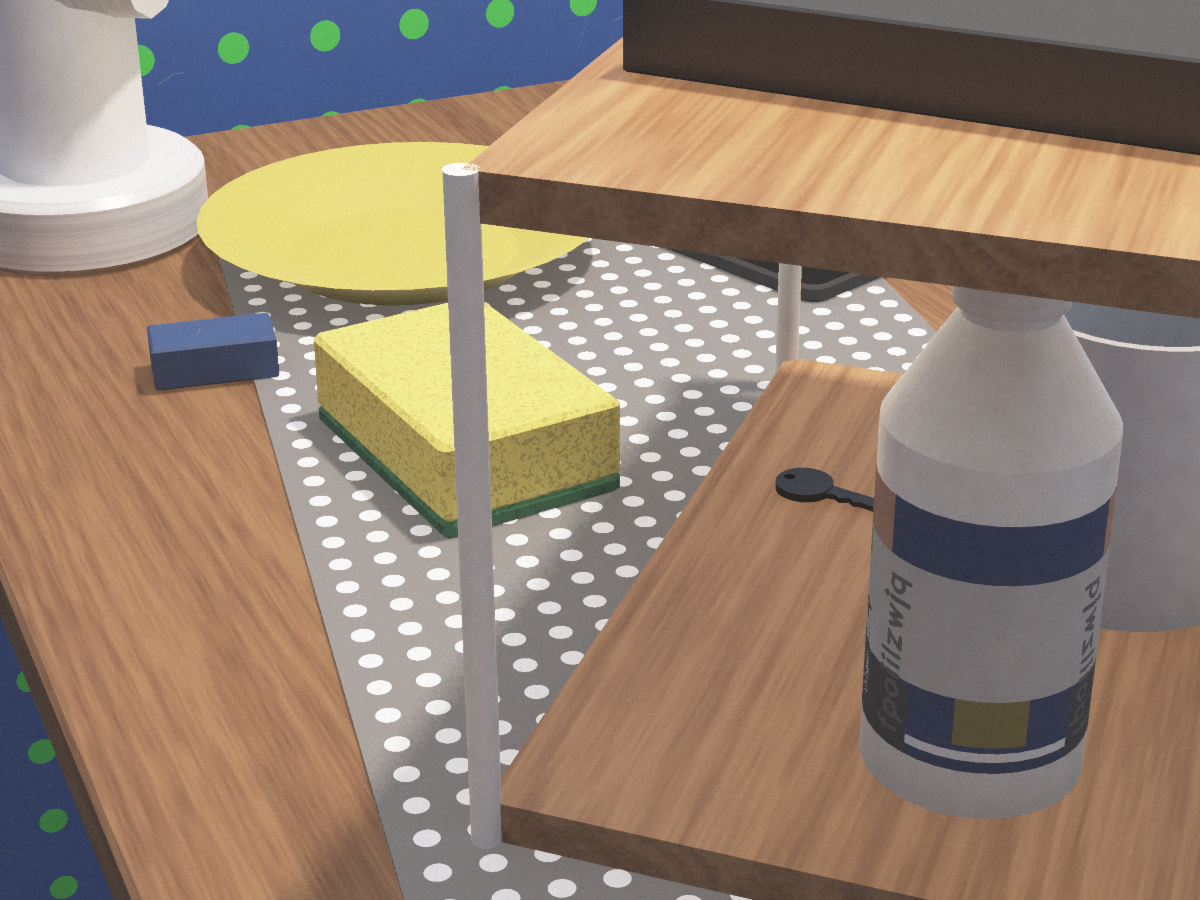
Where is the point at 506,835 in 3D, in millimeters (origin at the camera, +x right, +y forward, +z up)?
(-26, 585, -107)

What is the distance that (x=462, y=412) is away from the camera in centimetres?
52.2

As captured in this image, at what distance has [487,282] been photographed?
2.951ft

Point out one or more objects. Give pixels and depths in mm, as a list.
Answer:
- bottle (988, 561): 536 mm
- key (817, 488): 733 mm

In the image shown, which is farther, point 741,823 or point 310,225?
point 310,225

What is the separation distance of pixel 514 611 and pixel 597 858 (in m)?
0.133

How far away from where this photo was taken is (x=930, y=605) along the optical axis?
54.9cm

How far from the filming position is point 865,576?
2.251 ft

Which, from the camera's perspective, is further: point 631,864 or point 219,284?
point 219,284

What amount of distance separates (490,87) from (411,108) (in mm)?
110

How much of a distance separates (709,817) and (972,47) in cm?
21.6

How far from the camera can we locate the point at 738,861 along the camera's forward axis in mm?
560

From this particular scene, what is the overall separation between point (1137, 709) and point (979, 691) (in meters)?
0.087

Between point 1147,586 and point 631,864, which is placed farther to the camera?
point 1147,586

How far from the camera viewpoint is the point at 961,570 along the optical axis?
1.771ft

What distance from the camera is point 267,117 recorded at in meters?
1.203

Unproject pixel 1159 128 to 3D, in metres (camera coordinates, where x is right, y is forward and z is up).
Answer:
(0.133, 0.502, 0.076)

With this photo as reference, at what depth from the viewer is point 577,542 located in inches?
28.85
